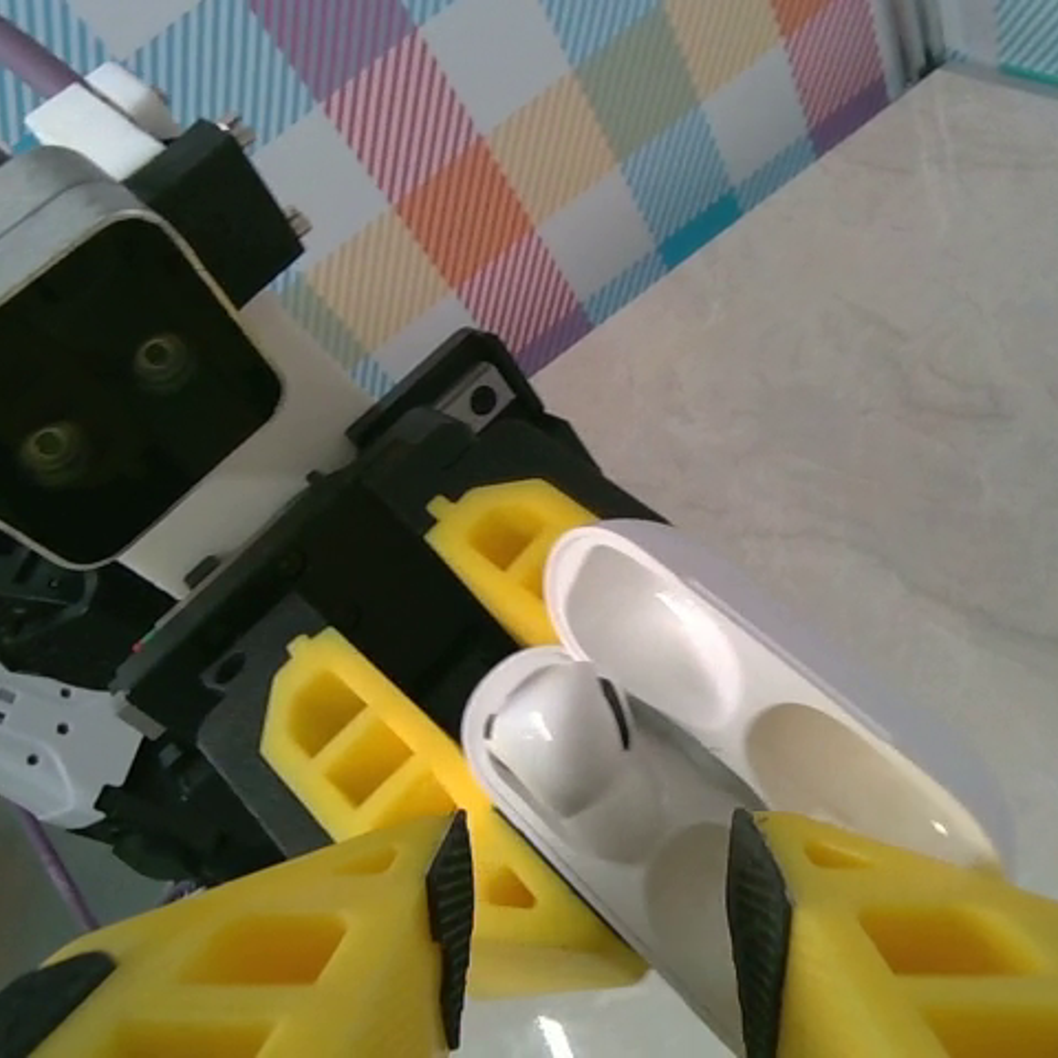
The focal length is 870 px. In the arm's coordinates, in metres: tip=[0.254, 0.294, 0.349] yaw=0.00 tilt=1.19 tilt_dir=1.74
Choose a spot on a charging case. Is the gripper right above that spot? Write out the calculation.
Charging case: at (715, 662)
Going straight down, the gripper lands at: (619, 875)
Gap right in the picture: about 0.017 m
Gap up in the picture: about 0.018 m
Picture right, in the arm's axes = (cos(yaw), sin(yaw)) = (cos(0.00), sin(0.00)) = (1.000, 0.000)
Picture up, in the arm's axes = (-sin(yaw), cos(yaw)) = (0.000, 1.000)
Move = gap right * picture right + gap up * picture up = 0.017 * (1.000, 0.000) + 0.018 * (0.000, 1.000) = (0.017, 0.018) m
Target = tip + move = (0.254, 0.294) + (0.017, 0.018) = (0.271, 0.312) m
Length of the move = sqrt(0.017^2 + 0.018^2) = 0.025 m
Lined up (within 0.02 m)? 0.025 >= 0.02, so no
